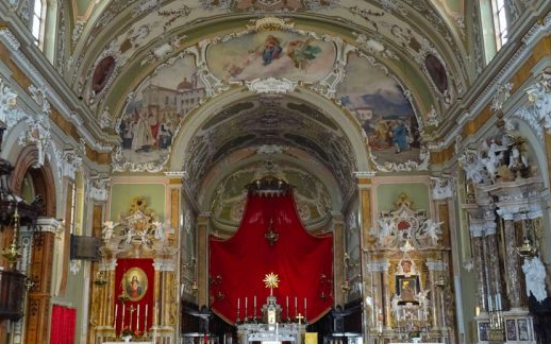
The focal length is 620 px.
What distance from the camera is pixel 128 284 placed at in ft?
63.3

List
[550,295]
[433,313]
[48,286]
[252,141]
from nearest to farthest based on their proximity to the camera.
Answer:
[550,295], [48,286], [433,313], [252,141]

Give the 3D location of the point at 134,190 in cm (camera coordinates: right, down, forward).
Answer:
(-465, 62, 2037)

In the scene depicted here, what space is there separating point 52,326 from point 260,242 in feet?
47.9

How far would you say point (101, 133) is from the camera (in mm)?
19287

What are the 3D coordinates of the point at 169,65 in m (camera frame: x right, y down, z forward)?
(-3.51, -3.54, 20.54)

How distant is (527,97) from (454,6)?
4450 mm

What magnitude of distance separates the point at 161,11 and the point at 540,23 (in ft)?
34.8

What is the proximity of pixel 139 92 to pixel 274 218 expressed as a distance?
35.4 feet

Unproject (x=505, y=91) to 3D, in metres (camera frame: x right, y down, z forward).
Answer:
(5.18, -1.81, 14.08)

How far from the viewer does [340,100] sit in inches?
832

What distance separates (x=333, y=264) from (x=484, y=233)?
13098 mm

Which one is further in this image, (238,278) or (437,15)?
(238,278)

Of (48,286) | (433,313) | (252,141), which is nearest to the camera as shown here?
(48,286)

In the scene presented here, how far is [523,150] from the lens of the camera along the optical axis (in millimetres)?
13053

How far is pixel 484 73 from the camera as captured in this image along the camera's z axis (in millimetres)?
14801

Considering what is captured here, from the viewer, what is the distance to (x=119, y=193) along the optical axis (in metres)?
20.3

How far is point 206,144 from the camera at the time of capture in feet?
78.3

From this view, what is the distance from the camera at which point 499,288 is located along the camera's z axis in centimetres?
1382

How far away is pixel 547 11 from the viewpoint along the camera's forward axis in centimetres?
1174

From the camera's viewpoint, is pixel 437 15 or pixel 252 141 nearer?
pixel 437 15

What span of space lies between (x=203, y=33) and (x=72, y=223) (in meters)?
7.50

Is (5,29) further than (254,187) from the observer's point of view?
No
